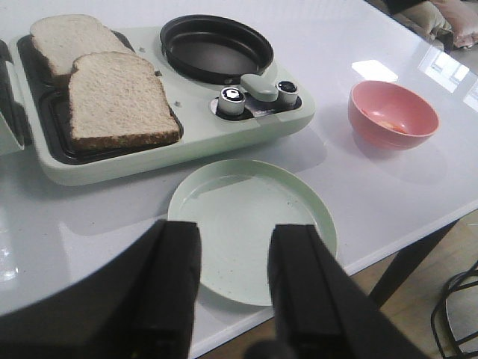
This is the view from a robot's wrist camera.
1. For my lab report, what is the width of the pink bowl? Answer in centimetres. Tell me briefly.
13.6 cm wide.
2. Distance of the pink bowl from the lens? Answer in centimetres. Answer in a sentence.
Its depth is about 59.9 cm.
